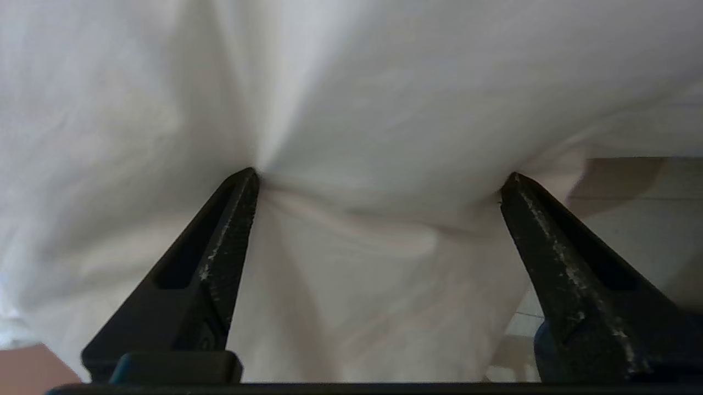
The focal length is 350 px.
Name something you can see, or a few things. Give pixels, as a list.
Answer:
- duvet [352, 109]

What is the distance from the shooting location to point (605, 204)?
21.17 inches
